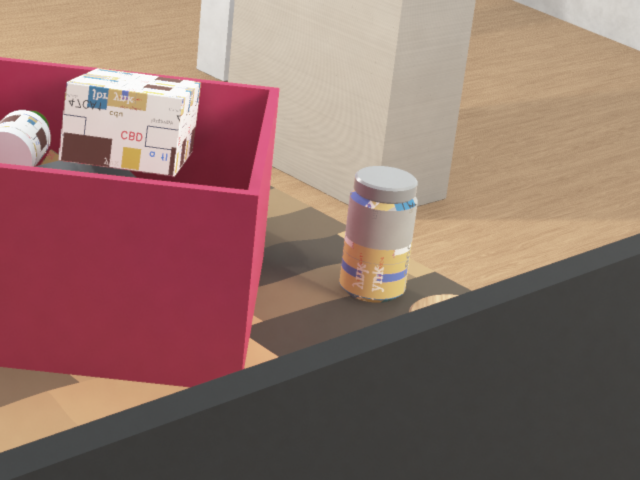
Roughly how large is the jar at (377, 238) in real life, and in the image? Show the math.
Physical size: about 12.3 cm
Edge pixels: (369, 301), (388, 167)
Size in the image = sqrt((388 - 369)^2 + (301 - 167)^2) = 135 px
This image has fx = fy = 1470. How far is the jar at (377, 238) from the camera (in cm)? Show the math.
Depth = focal length * physical size / size in the image = 1470 * 12.3 / 135 = 133.9 cm
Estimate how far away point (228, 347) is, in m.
1.153
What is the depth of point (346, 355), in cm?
75.4
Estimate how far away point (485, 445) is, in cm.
87.4
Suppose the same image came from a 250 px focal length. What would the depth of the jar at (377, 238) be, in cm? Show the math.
Depth = focal length * physical size / size in the image = 250 * 12.3 / 135 = 22.8 cm
